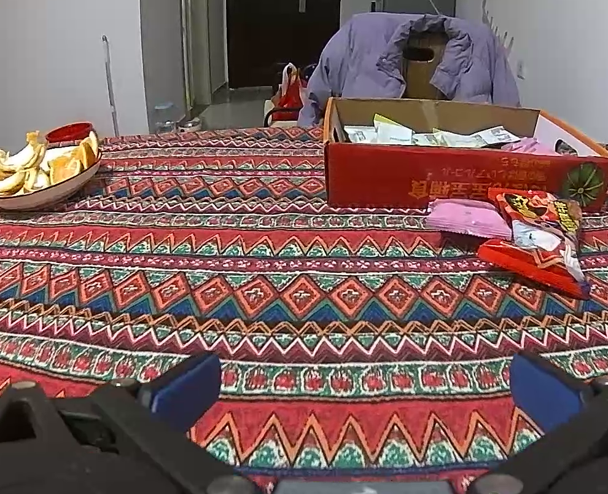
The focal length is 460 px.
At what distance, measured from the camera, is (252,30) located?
4394 millimetres

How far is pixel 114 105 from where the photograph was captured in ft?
8.697

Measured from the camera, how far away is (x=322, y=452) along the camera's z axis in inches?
8.84

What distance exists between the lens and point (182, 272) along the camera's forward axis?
1.234 feet

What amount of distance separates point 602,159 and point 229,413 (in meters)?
0.446

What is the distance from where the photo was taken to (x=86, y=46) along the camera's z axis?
8.026ft

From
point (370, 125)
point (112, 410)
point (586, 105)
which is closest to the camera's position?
point (112, 410)

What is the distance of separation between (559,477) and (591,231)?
1.473 ft

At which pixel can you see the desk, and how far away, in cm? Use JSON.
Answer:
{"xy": [310, 275], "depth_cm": 36.6}

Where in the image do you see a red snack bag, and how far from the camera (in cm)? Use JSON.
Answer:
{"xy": [546, 232], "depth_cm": 35.0}

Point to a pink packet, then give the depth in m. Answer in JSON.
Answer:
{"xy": [467, 219], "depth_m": 0.375}

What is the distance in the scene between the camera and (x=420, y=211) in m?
0.460

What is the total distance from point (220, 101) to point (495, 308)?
4.171 m

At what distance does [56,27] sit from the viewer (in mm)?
2369

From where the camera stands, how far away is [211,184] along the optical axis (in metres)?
0.535

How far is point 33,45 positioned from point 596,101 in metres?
3.105

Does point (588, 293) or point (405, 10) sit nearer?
point (588, 293)

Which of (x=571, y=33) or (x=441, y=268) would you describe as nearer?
(x=441, y=268)

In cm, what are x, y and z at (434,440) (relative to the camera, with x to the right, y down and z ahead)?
(6.8, 10.5, 22.5)

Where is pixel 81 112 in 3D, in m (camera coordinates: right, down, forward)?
(-1.478, -0.857, 2.670)
